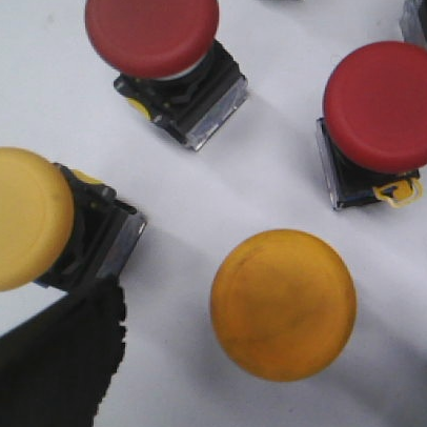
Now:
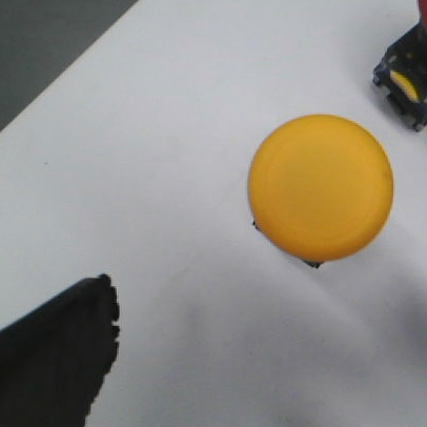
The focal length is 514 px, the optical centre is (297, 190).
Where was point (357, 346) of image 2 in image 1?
[153, 368]
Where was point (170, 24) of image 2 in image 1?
out of view
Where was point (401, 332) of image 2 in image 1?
[196, 347]
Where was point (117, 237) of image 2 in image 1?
out of view
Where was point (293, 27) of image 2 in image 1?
[65, 69]
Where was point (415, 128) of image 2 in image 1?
[187, 147]
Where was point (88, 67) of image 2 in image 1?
out of view
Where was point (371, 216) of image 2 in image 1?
[43, 237]
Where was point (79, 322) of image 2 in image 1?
on the gripper
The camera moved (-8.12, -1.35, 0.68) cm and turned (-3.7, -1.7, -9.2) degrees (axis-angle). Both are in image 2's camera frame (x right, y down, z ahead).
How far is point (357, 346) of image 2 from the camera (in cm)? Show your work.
In image 1: (153, 368)
Lens distortion: small
With the camera's turn undone = (153, 368) rotated by (3.7, 1.7, 9.2) degrees = (149, 307)
Disparity in x = 149 - 357 = -208 px
Pixels from centre = 149 - 297 = -148 px
Depth = (focal length * move right - pixels from centre * move ahead) / disparity = (514 * (-8.12) - (-148) * 0.68) / (-208) = (-4173.68 - (-100.64)) / (-208) = -4073.04 / (-208) = 19.6 cm
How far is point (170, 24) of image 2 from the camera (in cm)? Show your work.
In image 1: out of view, so can't triangulate
Depth by eye ≈ 21.5 cm
